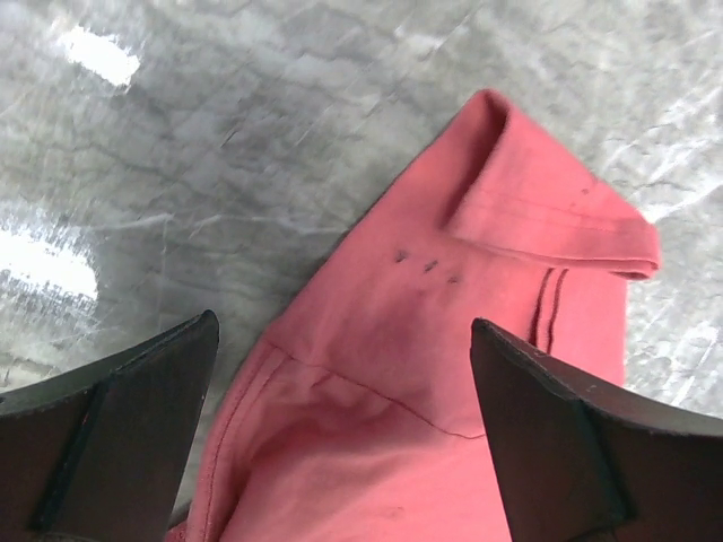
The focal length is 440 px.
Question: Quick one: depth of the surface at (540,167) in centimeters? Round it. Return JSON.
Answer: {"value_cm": 16}

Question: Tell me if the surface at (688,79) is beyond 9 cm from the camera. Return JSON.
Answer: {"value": true}

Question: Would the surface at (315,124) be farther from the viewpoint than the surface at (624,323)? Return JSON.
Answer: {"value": false}

